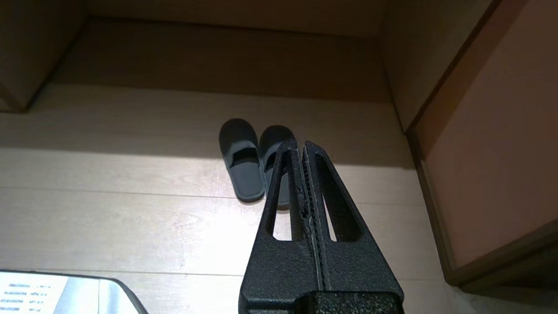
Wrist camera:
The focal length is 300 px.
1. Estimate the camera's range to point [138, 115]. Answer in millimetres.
919
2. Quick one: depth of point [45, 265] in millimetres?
649
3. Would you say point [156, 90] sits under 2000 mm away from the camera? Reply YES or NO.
YES
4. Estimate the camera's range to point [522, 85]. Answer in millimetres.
553
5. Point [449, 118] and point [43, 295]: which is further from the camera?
point [449, 118]
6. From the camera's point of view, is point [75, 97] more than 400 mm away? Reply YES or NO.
YES
